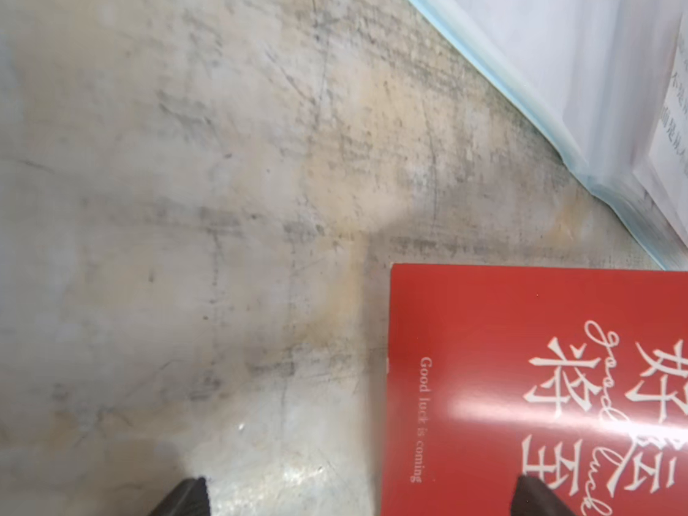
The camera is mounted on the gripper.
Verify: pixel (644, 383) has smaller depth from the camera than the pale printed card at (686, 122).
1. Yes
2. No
1. Yes

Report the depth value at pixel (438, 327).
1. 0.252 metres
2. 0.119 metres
2. 0.119 metres

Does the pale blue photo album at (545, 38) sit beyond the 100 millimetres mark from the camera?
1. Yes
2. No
1. Yes

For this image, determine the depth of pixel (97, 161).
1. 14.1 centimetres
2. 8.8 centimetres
2. 8.8 centimetres

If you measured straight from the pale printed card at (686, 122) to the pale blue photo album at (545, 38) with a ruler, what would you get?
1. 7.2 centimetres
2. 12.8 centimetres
2. 12.8 centimetres

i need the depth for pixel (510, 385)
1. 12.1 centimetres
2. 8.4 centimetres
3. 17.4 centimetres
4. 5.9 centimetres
1. 12.1 centimetres

